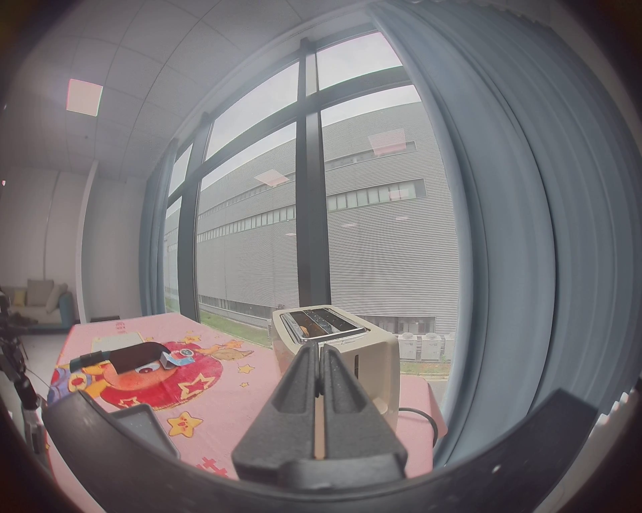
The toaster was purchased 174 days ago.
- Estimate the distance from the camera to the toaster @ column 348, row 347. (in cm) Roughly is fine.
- 15 centimetres
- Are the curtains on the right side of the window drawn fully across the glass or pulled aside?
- The curtains are pulled aside, leaving the glass uncovered.
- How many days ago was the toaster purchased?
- The toaster was purchased 174 days ago.
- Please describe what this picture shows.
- A wide-angle view from behind a black gripper shows a toaster on a table with a pink, cartoon-patterned cover, beside large windows with blue curtains that look out on a grey building.
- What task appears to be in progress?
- Handling bread at a toaster
